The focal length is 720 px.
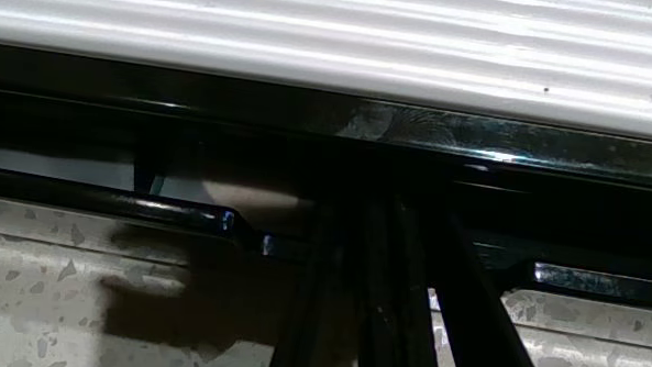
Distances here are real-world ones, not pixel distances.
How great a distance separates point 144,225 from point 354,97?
41 mm

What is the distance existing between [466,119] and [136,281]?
0.307 feet

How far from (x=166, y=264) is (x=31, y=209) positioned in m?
0.047

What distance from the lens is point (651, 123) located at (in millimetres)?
99

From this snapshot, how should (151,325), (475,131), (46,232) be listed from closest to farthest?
1. (475,131)
2. (46,232)
3. (151,325)

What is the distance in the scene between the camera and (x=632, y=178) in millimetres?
97

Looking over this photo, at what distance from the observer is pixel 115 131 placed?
11.3 cm

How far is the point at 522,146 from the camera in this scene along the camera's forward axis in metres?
0.098

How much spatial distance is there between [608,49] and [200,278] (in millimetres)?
99

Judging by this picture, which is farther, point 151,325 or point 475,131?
point 151,325

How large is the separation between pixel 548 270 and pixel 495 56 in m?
0.032

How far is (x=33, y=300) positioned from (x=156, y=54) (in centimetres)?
8.5

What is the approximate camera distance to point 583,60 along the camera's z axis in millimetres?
102

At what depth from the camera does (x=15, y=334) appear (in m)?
0.160

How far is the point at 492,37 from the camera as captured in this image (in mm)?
104

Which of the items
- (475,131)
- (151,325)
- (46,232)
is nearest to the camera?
(475,131)

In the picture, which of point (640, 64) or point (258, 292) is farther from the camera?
point (258, 292)

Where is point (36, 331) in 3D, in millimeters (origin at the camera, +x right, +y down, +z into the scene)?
(-66, 34, 160)

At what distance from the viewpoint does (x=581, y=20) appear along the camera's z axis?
0.104m

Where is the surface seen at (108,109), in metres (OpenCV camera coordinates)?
(-0.032, -0.011, 0.104)

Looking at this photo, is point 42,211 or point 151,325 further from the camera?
point 151,325

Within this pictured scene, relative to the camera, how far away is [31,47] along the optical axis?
106mm

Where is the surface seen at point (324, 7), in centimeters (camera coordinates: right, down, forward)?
(0.0, -2.6, 10.5)
